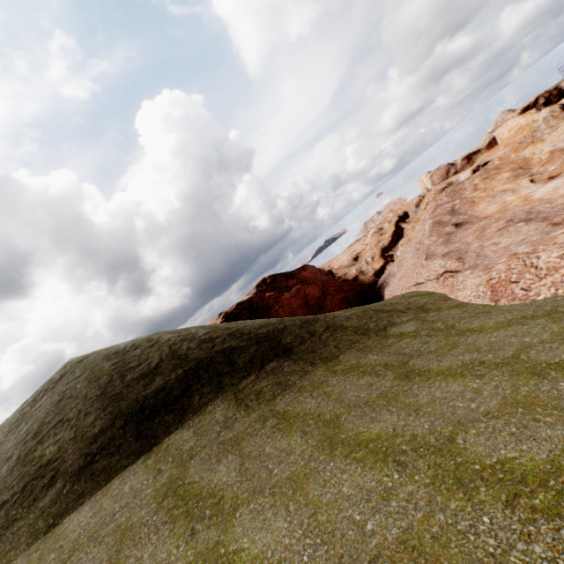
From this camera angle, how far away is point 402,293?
20844mm

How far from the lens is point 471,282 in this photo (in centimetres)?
1327

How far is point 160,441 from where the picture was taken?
381 inches

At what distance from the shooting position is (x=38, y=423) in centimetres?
1195

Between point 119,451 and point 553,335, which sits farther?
point 119,451

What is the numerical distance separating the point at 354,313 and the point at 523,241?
821cm

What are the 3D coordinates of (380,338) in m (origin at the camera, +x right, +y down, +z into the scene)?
(4.23, 2.45, 12.14)

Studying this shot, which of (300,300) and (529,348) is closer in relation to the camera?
(529,348)

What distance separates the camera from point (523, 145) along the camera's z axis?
30.5 meters

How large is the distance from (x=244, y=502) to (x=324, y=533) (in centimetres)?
235

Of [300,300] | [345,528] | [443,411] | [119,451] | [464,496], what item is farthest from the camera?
[300,300]

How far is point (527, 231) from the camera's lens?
12961mm

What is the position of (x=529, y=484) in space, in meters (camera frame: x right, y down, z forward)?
(2.88, 2.35, 3.28)

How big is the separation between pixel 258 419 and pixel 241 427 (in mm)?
583

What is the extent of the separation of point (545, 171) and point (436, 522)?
29242mm

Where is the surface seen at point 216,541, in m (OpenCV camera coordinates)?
(-1.18, 4.68, 5.08)

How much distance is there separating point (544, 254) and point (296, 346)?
1014 centimetres

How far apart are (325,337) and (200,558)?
9488mm

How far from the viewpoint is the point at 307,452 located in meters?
6.46

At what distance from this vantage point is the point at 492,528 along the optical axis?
302 centimetres

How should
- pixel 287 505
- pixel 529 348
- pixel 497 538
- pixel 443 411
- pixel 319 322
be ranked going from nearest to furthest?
pixel 497 538 → pixel 287 505 → pixel 443 411 → pixel 529 348 → pixel 319 322

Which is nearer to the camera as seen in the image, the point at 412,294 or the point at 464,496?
the point at 464,496

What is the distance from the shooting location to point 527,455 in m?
3.71
